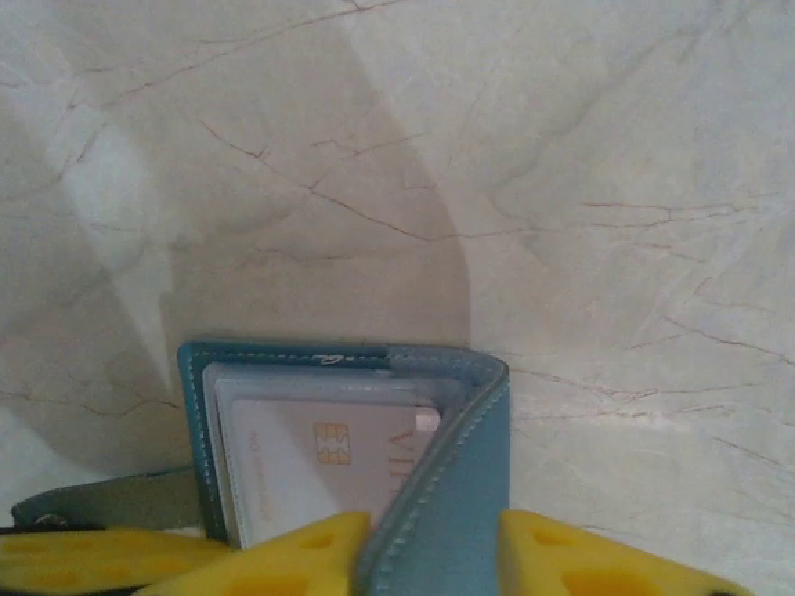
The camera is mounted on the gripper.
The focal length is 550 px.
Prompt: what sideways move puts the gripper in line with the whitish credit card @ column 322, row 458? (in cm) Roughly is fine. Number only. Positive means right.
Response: -3

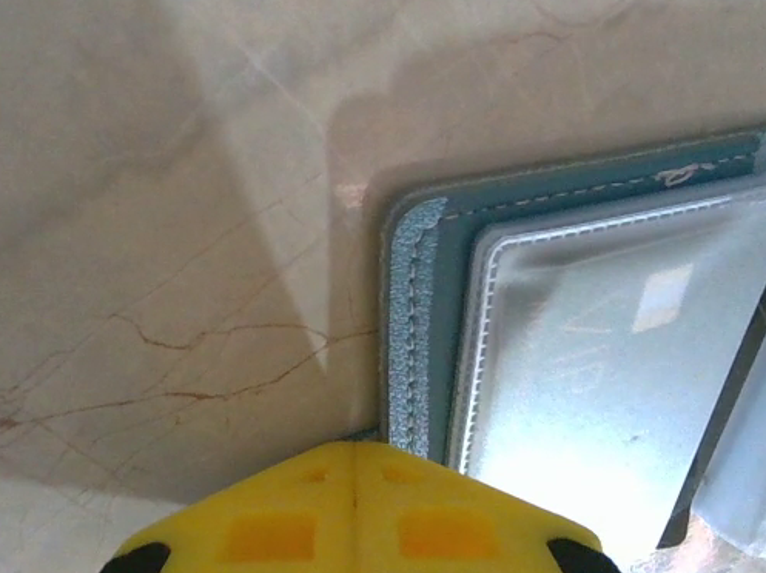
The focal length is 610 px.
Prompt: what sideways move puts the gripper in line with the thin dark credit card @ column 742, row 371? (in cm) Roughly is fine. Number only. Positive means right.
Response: +7

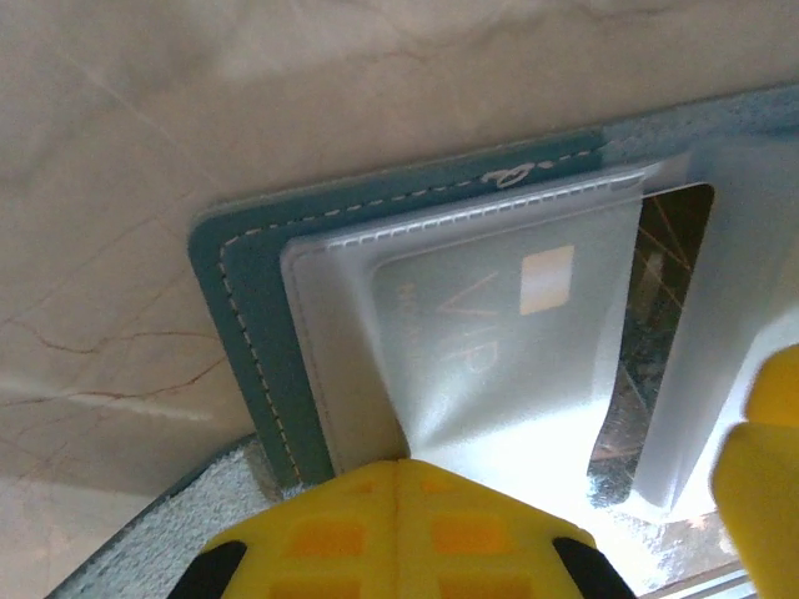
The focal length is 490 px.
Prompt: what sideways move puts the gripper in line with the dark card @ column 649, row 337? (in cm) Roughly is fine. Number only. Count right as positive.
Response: +5

